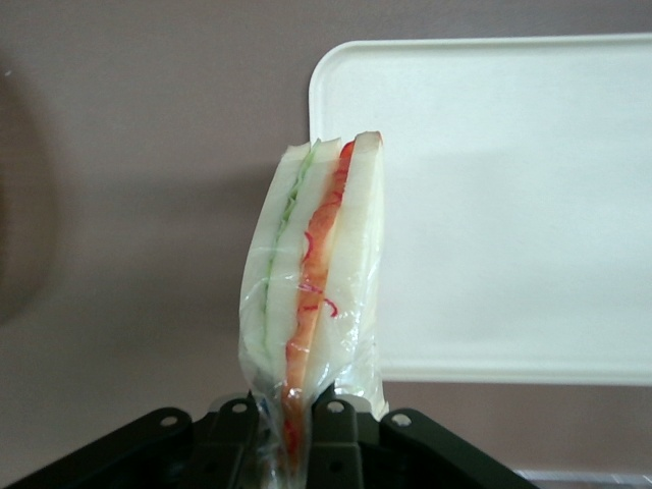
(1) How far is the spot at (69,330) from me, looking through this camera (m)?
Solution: 0.360
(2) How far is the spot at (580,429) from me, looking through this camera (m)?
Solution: 0.362
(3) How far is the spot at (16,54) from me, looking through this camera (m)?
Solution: 0.289
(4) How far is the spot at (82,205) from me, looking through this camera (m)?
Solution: 0.322
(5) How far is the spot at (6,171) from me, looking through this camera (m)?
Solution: 0.316
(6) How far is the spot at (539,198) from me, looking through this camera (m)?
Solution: 0.298
